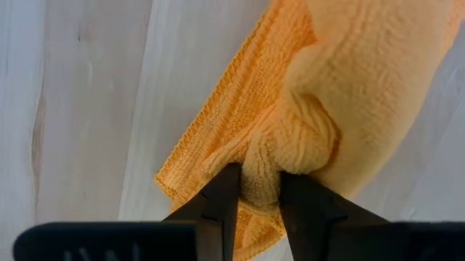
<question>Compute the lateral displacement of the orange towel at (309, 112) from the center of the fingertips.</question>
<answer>0.7 inches to the right</answer>
